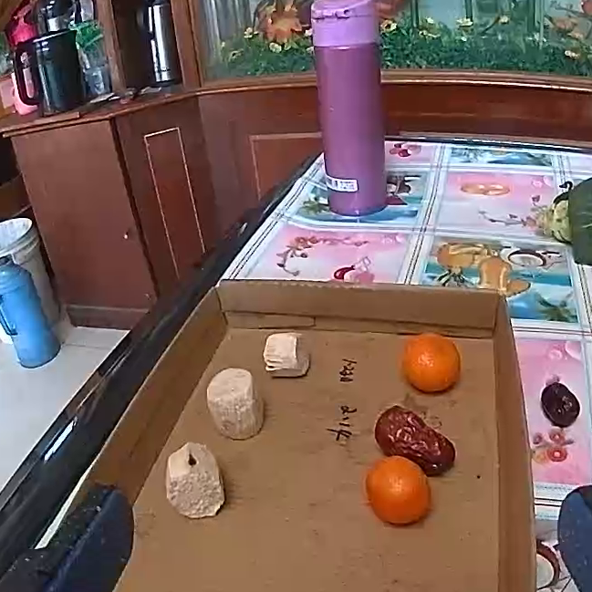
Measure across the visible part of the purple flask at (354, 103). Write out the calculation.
Physical size ≈ 6.2 cm
Endpoints: (318, 106), (382, 101)
Size in the image = sqrt((382 - 318)^2 + (106 - 101)^2) = 64 px
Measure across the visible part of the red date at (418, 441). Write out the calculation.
Physical size ≈ 4.6 cm
Endpoints: (376, 421), (454, 459)
Size in the image = sqrt((454 - 376)^2 + (459 - 421)^2) = 87 px
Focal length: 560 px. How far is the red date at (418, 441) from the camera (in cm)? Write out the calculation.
Depth = focal length * physical size / size in the image = 560 * 4.6 / 87 = 29.6 cm
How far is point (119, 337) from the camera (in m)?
1.744
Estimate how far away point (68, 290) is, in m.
1.750
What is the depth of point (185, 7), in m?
1.283
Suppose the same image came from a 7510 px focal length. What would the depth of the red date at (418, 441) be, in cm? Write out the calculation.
Depth = focal length * physical size / size in the image = 7510 * 4.6 / 87 = 397.1 cm
